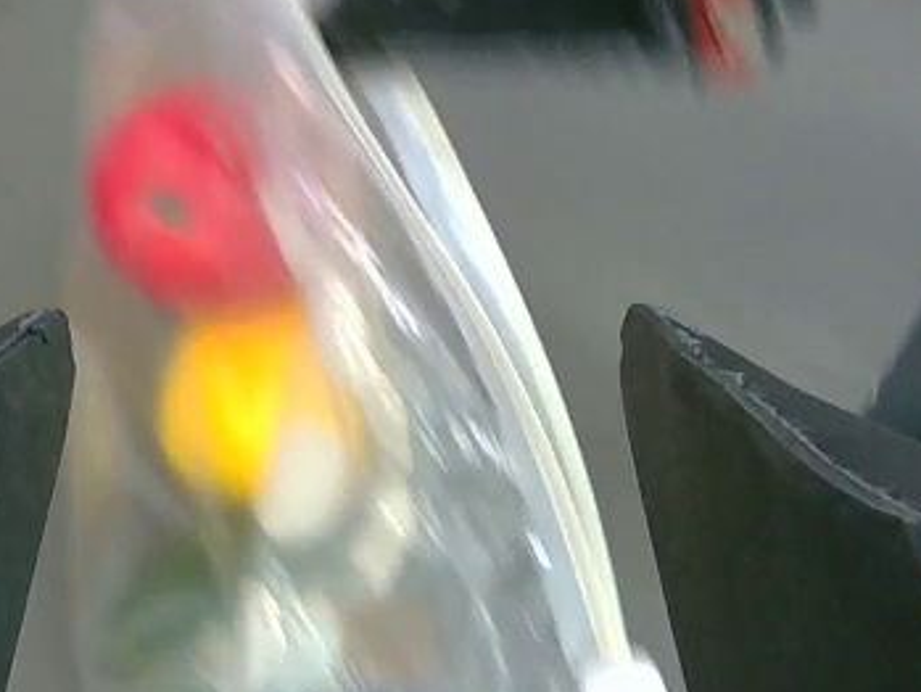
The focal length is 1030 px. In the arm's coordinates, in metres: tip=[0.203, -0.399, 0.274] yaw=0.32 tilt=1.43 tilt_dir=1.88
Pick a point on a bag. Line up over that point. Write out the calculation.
Bag: pixel (307, 302)
Where the gripper would land: (332, 523)
Gap right in the image: about -0.007 m
Gap up in the image: about 0.043 m
Image right, in the arm's axes = (cos(yaw), sin(yaw)) = (cos(0.32), sin(0.32)) = (0.949, 0.315)
Image up, in the arm's axes = (-sin(yaw), cos(yaw)) = (-0.315, 0.949)
Move = gap right * image right + gap up * image up = -0.007 * (0.949, 0.315) + 0.043 * (-0.315, 0.949) = (-0.020, 0.039) m
Goal = tip + move = (0.203, -0.399) + (-0.020, 0.039) = (0.183, -0.360) m
Distance to move = sqrt((-0.020)^2 + 0.039^2) = 0.044 m
Already lined up (within 0.02 m)? 0.044 >= 0.02, so no
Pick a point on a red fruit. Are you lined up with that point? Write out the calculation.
Red fruit: pixel (178, 217)
Where the gripper would land: (332, 523)
Gap right in the image: about -0.045 m
Gap up in the image: about 0.092 m
Image right, in the arm's axes = (cos(yaw), sin(yaw)) = (cos(0.32), sin(0.32)) = (0.949, 0.315)
Image up, in the arm's axes = (-sin(yaw), cos(yaw)) = (-0.315, 0.949)
Move = gap right * image right + gap up * image up = -0.045 * (0.949, 0.315) + 0.092 * (-0.315, 0.949) = (-0.072, 0.073) m
Goal = tip + move = (0.203, -0.399) + (-0.072, 0.073) = (0.131, -0.326) m
Distance to move = sqrt((-0.072)^2 + 0.073^2) = 0.103 m
Lined up (within 0.02 m)? 0.103 >= 0.02, so no
